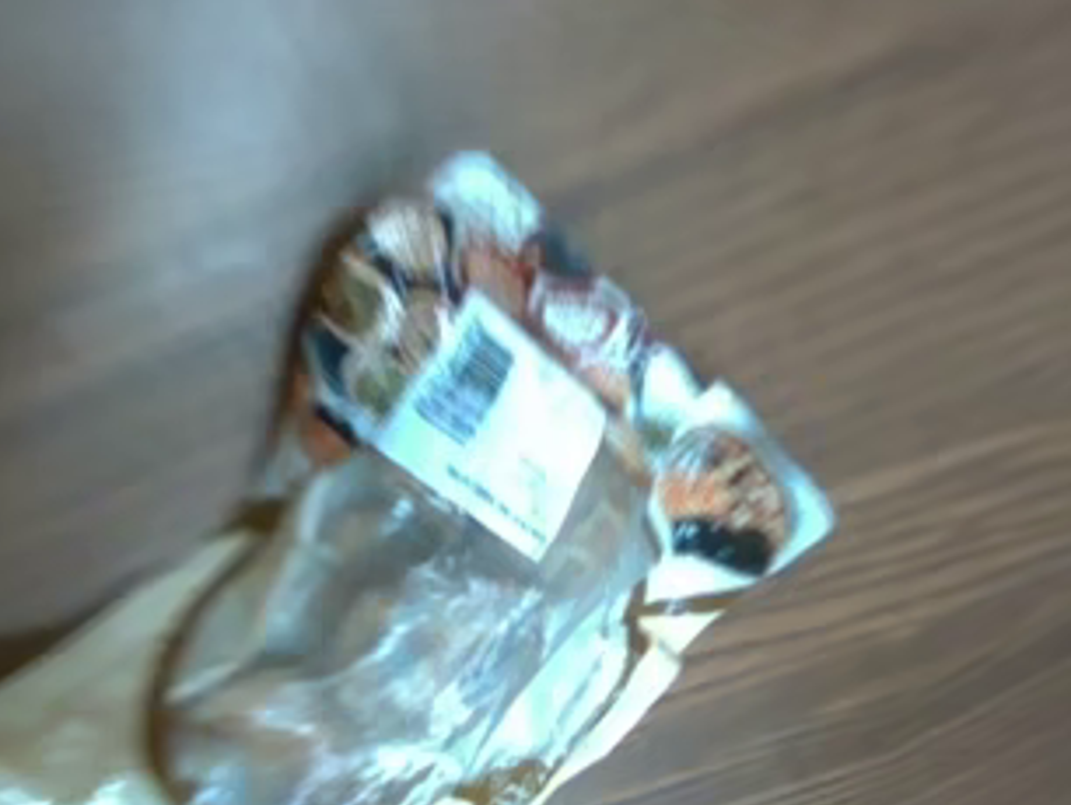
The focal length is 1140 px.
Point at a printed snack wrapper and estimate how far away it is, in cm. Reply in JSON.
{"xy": [236, 796], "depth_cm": 24.8}
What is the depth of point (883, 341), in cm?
31.7
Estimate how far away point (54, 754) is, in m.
0.248
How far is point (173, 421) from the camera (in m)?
0.259
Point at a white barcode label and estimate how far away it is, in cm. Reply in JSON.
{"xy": [495, 428], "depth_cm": 24.5}
